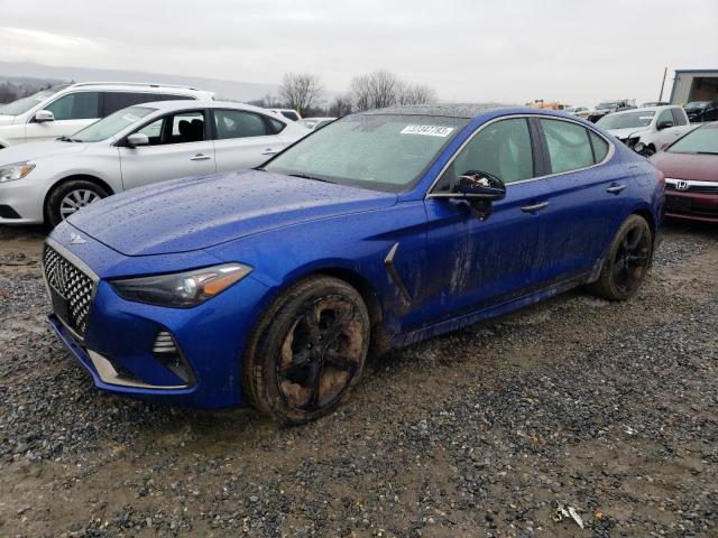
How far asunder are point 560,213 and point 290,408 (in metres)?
2.26

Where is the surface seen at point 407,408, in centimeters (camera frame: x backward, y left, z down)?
(-299, -26, 74)

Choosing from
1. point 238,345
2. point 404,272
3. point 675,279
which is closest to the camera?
point 238,345

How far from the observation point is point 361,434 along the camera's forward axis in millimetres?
2746

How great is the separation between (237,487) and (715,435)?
2.36 meters

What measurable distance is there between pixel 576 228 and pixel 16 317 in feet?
13.0

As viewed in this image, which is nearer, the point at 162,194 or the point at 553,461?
the point at 553,461

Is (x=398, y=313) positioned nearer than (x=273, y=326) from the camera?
No

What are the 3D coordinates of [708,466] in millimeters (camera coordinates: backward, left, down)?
(-2594, -1606, 910)

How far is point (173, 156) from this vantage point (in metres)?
6.61

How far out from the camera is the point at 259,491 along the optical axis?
2.32m

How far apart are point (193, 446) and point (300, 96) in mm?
79606

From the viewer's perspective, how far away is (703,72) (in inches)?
1371

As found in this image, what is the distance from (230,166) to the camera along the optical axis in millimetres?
6961

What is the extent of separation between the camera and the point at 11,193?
5.82 m

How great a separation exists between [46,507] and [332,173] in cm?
224

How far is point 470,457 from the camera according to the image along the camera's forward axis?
2.60 m

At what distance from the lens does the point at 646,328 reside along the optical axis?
421 cm

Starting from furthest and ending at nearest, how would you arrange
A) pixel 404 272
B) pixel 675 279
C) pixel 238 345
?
1. pixel 675 279
2. pixel 404 272
3. pixel 238 345

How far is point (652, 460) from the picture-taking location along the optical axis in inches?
104

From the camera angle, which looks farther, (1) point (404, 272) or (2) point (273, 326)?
(1) point (404, 272)

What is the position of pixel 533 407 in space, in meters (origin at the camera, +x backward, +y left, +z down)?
(-3.05, -0.94, 0.75)

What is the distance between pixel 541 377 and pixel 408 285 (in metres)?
1.09
